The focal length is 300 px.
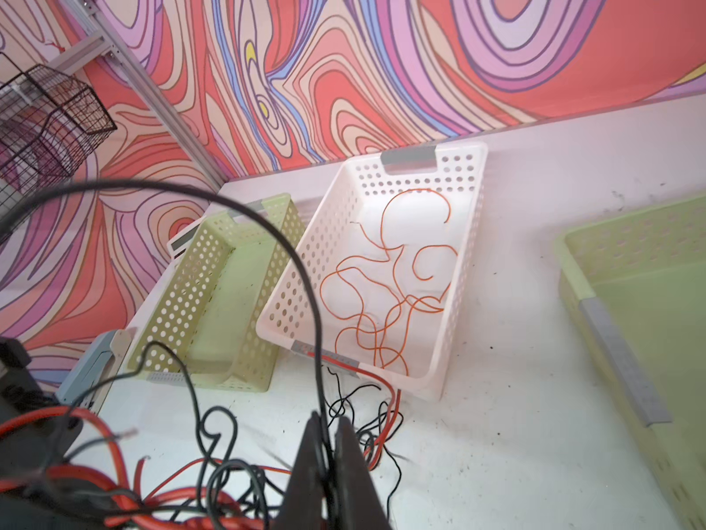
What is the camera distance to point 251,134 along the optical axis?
71.2 cm

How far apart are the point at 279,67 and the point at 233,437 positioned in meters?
0.604

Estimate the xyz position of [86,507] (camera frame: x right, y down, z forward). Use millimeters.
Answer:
(-99, 84, 101)

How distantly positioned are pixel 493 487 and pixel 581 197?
1.054 ft

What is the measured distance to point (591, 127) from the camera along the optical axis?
0.444 m

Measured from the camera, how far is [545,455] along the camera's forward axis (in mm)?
260

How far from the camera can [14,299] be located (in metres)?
0.488

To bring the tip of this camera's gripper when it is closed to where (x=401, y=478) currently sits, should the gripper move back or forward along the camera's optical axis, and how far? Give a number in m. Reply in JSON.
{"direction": "forward", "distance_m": 0.188}

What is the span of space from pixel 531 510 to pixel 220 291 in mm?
505

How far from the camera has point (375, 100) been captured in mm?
566

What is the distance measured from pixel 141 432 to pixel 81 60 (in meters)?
0.680

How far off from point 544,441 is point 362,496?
0.271 metres

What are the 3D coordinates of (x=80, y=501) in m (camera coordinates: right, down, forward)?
(-0.101, 0.082, 0.100)

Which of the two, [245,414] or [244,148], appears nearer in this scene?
[245,414]

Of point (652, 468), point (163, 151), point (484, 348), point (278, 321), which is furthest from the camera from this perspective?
point (163, 151)

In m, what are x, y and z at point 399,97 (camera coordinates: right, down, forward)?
(0.080, -0.286, 0.551)

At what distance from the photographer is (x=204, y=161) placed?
2.616 ft

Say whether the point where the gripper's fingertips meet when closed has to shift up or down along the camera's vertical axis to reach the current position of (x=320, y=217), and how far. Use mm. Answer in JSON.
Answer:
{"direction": "up", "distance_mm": 114}

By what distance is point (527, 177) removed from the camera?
17.04 inches

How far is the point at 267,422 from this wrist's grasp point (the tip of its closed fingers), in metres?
0.312

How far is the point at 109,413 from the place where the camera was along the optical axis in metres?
0.468

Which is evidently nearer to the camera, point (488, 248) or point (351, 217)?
point (488, 248)

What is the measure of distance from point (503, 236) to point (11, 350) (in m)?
0.447

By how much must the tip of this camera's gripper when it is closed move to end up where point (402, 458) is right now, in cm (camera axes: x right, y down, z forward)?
(5.6, 12.4, 19.7)

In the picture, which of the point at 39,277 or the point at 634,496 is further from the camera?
the point at 39,277

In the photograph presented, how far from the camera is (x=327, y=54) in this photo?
529 mm

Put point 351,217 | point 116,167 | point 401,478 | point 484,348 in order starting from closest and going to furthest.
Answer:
point 401,478
point 484,348
point 351,217
point 116,167
